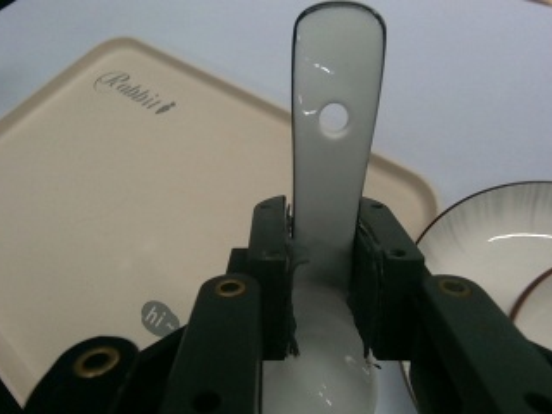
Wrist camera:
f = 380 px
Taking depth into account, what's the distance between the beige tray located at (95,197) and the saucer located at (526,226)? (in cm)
31.2cm

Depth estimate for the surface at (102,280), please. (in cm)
26.9cm

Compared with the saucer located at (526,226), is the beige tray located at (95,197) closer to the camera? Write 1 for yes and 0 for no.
0

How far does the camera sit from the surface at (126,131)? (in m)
0.338m

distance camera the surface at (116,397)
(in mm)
51mm

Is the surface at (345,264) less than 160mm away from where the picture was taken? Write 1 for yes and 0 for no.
1

